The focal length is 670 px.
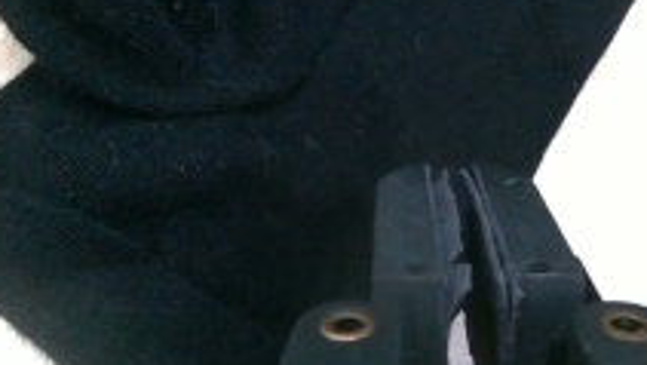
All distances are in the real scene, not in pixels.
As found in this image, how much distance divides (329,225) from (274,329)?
1.7 centimetres

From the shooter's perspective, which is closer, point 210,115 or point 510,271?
point 510,271

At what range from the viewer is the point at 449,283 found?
0.244 feet

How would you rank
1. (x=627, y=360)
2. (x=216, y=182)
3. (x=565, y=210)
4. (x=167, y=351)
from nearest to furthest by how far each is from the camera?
(x=627, y=360)
(x=167, y=351)
(x=216, y=182)
(x=565, y=210)

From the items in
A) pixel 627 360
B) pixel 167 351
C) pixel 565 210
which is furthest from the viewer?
pixel 565 210

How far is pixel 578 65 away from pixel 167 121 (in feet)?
0.286

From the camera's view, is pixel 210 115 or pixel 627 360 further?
pixel 210 115

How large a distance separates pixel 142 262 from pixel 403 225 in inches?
1.64

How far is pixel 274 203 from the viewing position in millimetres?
97

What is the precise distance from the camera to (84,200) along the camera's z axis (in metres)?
0.099

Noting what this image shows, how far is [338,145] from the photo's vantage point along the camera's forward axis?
103 mm

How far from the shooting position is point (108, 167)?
0.100 m

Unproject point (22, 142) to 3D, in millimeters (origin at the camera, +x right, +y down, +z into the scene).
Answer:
(-43, -6, 101)

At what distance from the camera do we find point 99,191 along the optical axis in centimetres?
10.0

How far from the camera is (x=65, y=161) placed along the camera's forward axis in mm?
100

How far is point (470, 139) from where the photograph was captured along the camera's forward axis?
0.117 meters

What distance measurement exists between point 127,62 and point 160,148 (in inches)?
0.67

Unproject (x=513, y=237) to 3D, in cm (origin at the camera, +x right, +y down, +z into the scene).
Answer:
(2.2, 0.6, 7.6)

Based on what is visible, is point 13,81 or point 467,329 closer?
point 467,329

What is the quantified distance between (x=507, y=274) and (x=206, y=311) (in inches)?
1.52

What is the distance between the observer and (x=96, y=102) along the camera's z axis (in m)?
0.108

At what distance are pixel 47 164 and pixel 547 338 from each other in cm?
7.3

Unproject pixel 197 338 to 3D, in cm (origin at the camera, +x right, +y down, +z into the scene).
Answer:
(-1.5, 1.9, 8.4)
